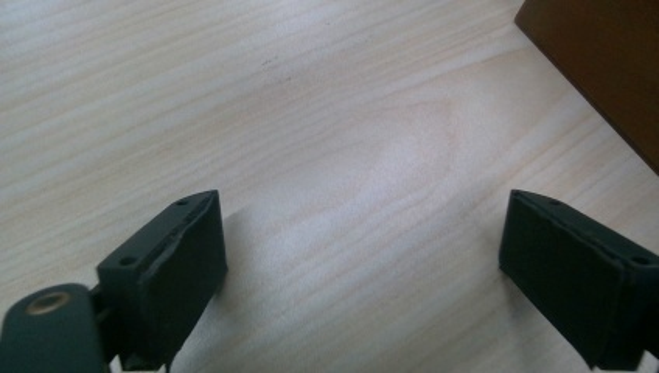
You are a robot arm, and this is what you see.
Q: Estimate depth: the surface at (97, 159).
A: About 0.114 metres.
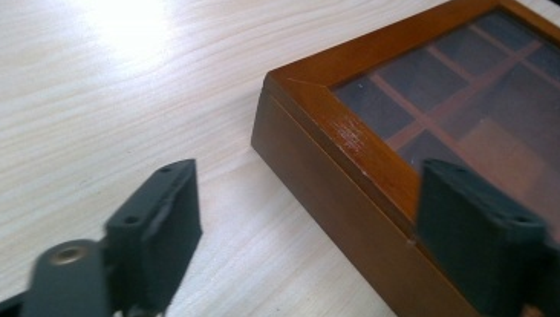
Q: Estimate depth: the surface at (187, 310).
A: About 0.156 metres.
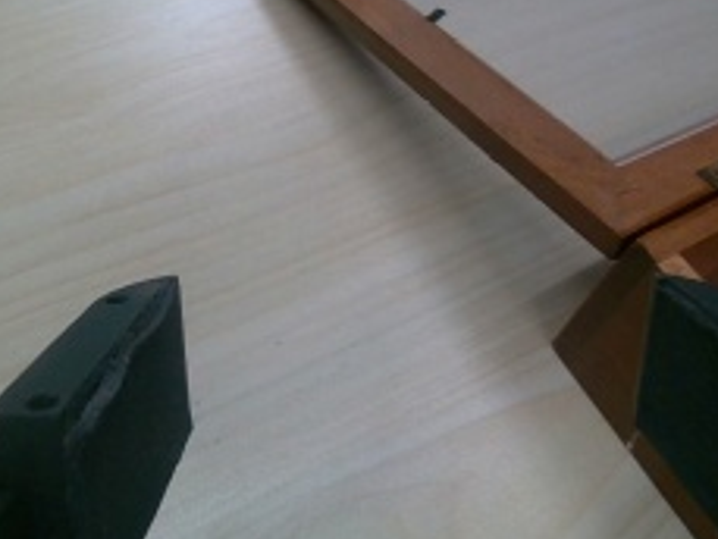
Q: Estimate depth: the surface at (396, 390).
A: About 0.177 metres.
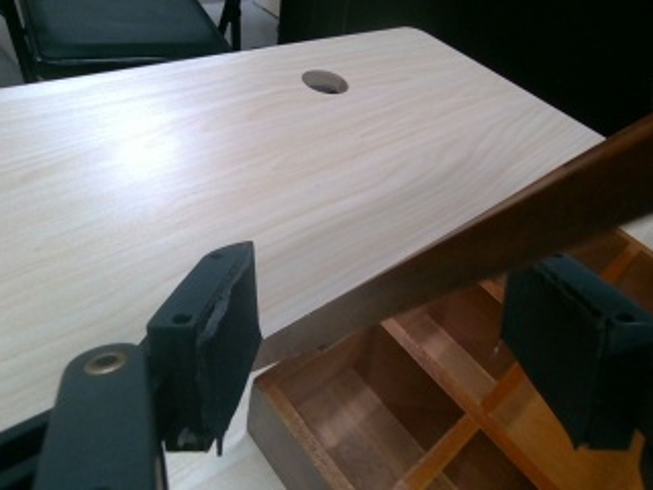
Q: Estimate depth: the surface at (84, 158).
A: About 0.315 metres.
